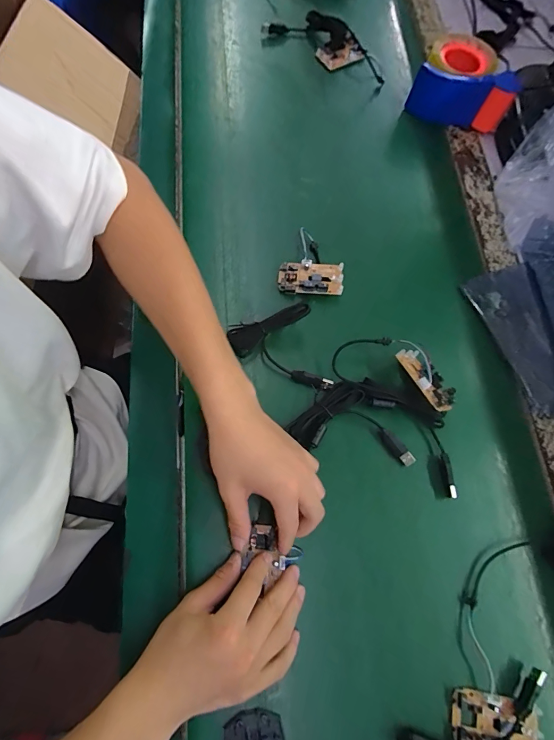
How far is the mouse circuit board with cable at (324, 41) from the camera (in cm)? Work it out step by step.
Edge pixels: (264, 25), (383, 84)
Physical size: about 21.4 cm
Size in pixels = sqrt((383 - 264)^2 + (84 - 25)^2) = 133 px
Focal length: about 380 px
Depth = focal length * physical size / size in pixels = 380 * 21.4 / 133 = 61.1 cm
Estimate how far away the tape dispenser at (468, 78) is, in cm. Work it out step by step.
Edge pixels: (421, 65), (508, 109)
Physical size: about 15.1 cm
Size in pixels = sqrt((508 - 421)^2 + (109 - 65)^2) = 97 px
Depth = focal length * physical size / size in pixels = 380 * 15.1 / 97 = 59.2 cm
